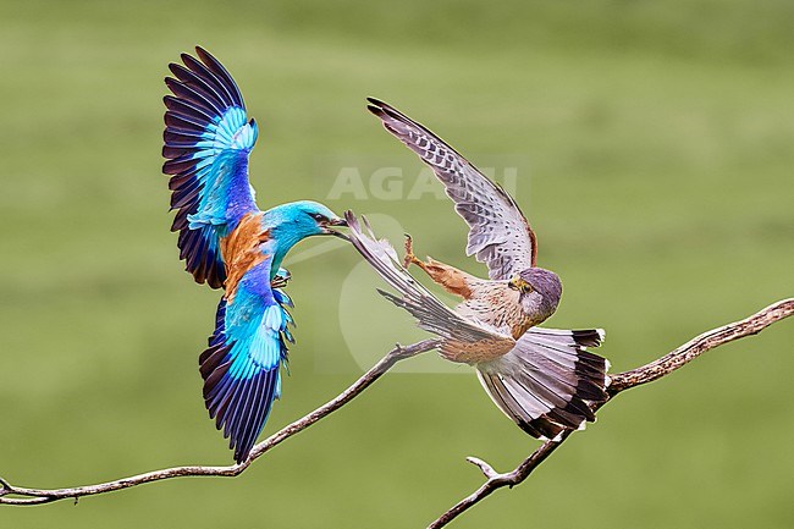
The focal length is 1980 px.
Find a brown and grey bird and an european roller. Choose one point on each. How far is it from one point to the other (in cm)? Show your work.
Brown and grey bird: pixel (494, 303), depth ≈ 197.0 cm
European roller: pixel (232, 244), depth ≈ 201.8 cm
Gap across the image ≈ 27.1 cm
Depth gap = 201.8 − 197.0 = 4.8 cm
Straight-line distance = √(gap across the image² + depth gap²) = √(27.1² + 4.8²) = 27.5 cm
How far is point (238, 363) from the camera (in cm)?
194.0
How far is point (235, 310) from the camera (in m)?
1.964
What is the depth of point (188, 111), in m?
2.049
